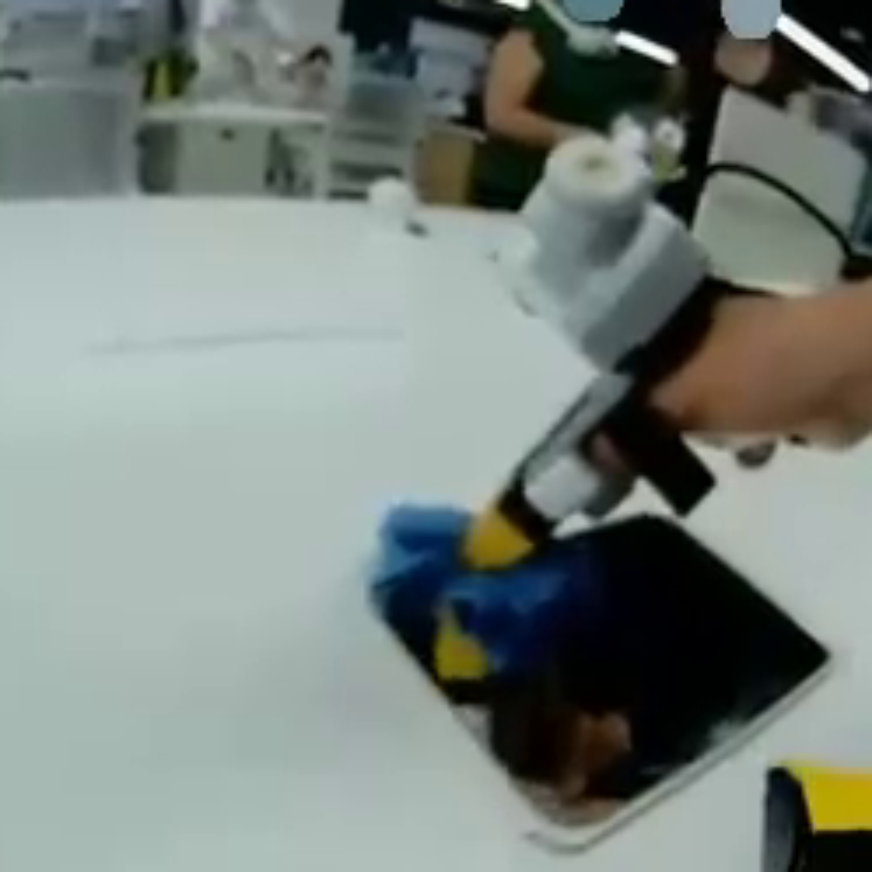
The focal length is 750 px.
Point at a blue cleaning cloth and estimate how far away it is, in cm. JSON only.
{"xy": [513, 607], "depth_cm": 32.5}
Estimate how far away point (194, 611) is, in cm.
32.9
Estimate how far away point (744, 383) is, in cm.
24.4
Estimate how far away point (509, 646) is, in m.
0.318
